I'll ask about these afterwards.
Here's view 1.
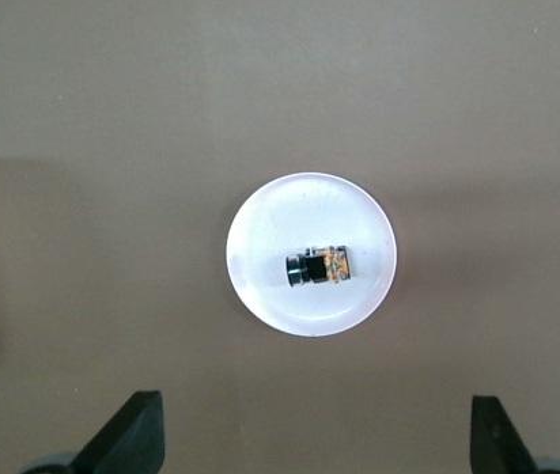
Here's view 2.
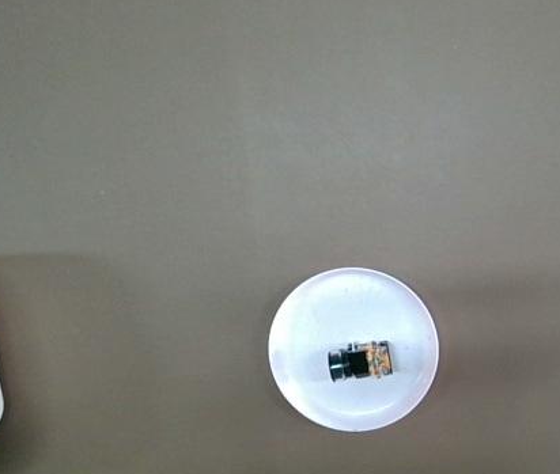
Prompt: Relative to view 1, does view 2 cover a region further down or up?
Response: up

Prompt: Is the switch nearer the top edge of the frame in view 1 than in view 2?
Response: yes

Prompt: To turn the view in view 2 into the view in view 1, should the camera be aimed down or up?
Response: down

